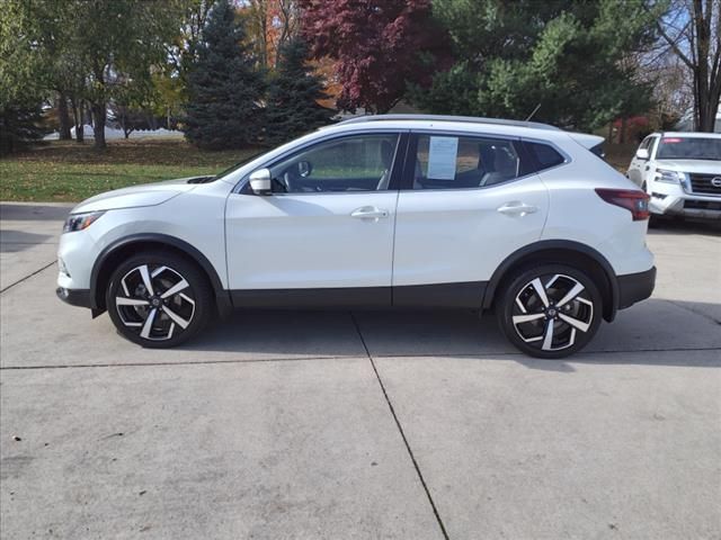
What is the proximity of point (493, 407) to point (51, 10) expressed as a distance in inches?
874

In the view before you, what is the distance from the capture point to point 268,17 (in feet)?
120

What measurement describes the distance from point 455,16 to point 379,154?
17.5 metres

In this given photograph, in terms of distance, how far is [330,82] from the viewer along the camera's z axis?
103 feet

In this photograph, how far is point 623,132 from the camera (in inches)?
1422

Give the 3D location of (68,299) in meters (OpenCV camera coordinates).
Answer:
(-2.18, 0.22, 4.61)

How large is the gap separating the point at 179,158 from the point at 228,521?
21615 millimetres

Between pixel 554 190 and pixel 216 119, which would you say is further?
pixel 216 119

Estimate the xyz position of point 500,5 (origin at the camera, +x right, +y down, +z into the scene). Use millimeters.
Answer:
(4665, -8824, 20562)

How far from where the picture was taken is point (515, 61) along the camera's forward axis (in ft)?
64.7

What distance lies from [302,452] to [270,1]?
119 ft

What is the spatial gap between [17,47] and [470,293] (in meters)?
21.2

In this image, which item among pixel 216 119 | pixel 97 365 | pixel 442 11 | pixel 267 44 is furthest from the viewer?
pixel 267 44

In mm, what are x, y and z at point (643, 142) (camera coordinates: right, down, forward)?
(5847, -2639, 12758)

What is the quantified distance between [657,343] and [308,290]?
9.40 ft

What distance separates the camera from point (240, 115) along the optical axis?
24375mm

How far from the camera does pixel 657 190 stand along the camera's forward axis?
1065cm

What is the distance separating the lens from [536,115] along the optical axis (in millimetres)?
20656

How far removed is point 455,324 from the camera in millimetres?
5383

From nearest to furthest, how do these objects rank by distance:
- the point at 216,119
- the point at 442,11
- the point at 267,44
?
the point at 442,11
the point at 216,119
the point at 267,44

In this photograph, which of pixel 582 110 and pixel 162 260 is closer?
pixel 162 260

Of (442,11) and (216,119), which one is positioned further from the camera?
(216,119)

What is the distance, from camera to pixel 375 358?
456cm
